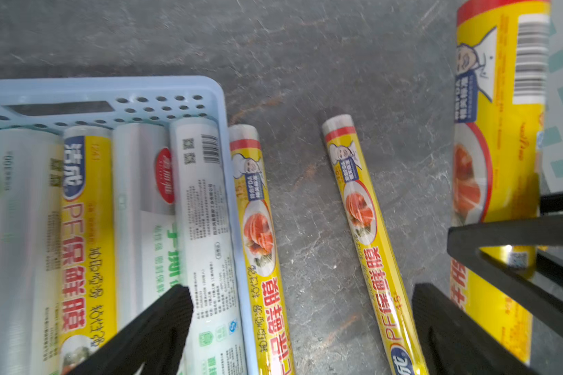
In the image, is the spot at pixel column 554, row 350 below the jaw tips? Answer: Yes.
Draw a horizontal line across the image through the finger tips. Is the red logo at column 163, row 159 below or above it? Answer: The red logo at column 163, row 159 appears above the finger tips in the image.
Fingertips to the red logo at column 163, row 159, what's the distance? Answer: The Euclidean distance from the gripper fingertips to the red logo at column 163, row 159 is 18.8 centimeters.
